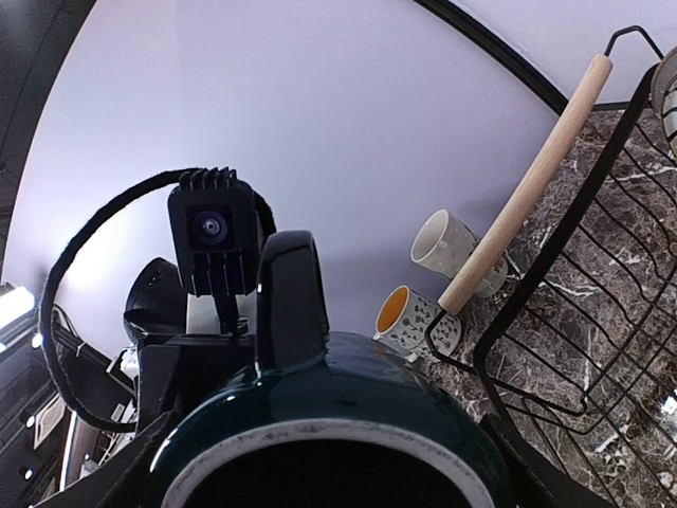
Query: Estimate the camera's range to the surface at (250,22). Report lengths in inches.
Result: It's about 22 inches away.
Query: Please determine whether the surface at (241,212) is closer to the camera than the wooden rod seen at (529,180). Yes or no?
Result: Yes.
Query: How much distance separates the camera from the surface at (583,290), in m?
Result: The surface at (583,290) sits about 0.36 metres away.
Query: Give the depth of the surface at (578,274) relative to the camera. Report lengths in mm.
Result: Approximately 377 millimetres.
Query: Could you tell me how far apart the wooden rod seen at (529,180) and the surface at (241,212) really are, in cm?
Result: That's roughly 21 centimetres.
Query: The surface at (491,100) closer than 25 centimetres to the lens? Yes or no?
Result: No.
